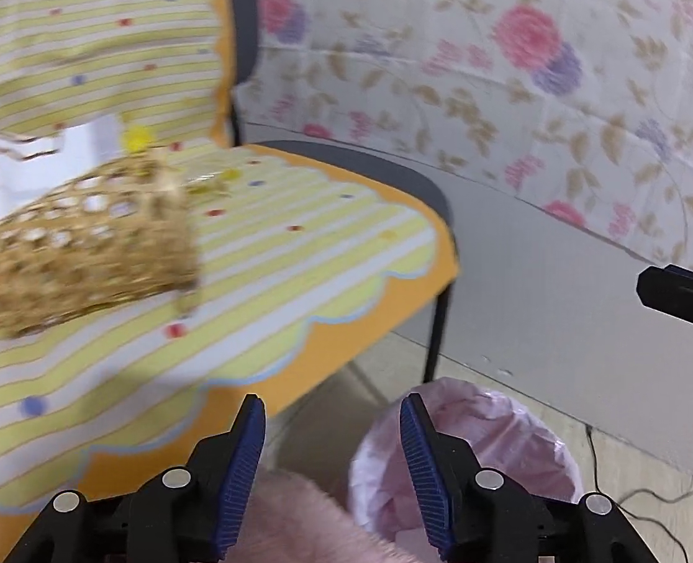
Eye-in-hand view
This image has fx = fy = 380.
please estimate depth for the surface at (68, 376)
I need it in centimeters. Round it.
Estimated at 17 centimeters.
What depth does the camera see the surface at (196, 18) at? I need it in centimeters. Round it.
Maybe 41 centimeters.
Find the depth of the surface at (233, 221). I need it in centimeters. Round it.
It's roughly 32 centimeters from the lens.
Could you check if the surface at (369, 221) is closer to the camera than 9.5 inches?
no
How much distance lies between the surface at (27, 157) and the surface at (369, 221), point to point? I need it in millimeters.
About 314 millimeters, straight-line.
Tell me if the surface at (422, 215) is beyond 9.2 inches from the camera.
yes
